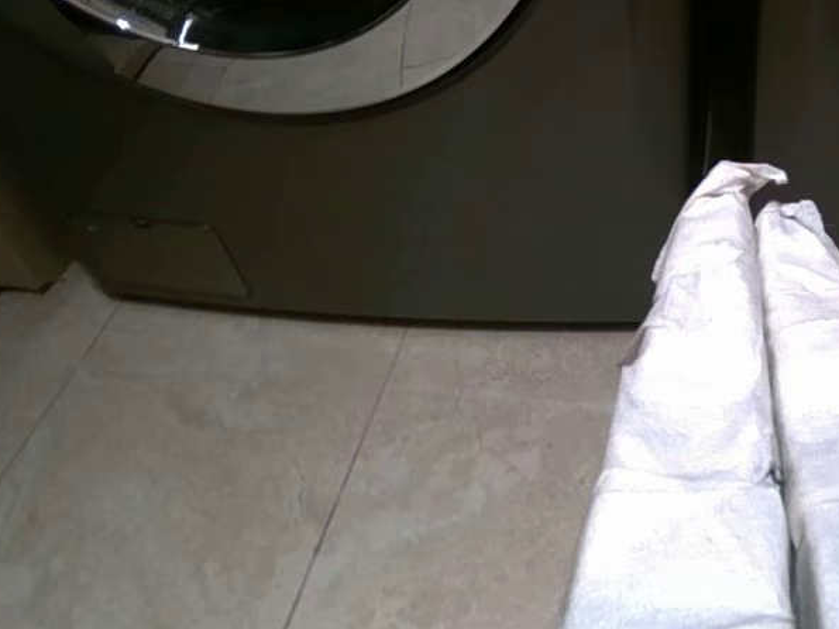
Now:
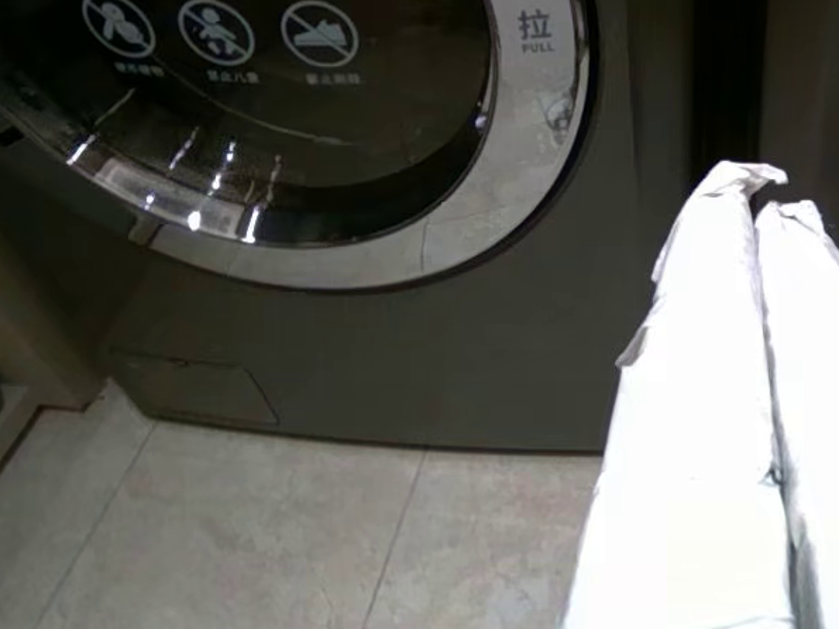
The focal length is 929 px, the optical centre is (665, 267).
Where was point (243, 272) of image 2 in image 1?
[195, 94]
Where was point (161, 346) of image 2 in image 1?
[119, 199]
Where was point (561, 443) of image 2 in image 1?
[555, 314]
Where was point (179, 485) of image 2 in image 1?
[143, 363]
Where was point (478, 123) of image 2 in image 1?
out of view
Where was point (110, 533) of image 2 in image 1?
[68, 410]
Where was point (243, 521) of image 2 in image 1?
[210, 397]
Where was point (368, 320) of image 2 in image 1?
[340, 158]
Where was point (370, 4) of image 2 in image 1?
out of view
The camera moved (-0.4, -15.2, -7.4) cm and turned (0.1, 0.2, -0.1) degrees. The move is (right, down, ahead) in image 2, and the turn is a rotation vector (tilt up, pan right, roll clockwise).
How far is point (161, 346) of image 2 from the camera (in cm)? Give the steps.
Match in image 1: (119, 199)
Lens distortion: small
With the camera's turn undone = (119, 199) rotated by (-0.1, -0.2, 0.1) degrees = (115, 200)
Disparity in y = 200 - 346 = -146 px
Pixels from centre = 200 - 267 = -67 px
Depth = (focal length * move down - pixels from centre * move ahead) / disparity = (929 * (-15.2) - (-67) * (-7.4)) / (-146) = (-14120.8 - 495.8) / (-146) = -14616.6 / (-146) = 100.1 cm
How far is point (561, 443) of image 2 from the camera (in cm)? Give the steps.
Match in image 1: (555, 314)
Lens distortion: small
With the camera's turn undone = (555, 314) rotated by (-0.1, -0.2, 0.1) degrees = (552, 315)
Disparity in y = 315 - 443 = -128 px
Pixels from centre = 315 - 267 = 48 px
Depth = (focal length * move down - pixels from centre * move ahead) / disparity = (929 * (-15.2) - 48 * (-7.4)) / (-128) = (-14120.8 - (-355.2)) / (-128) = -13765.6 / (-128) = 107.5 cm
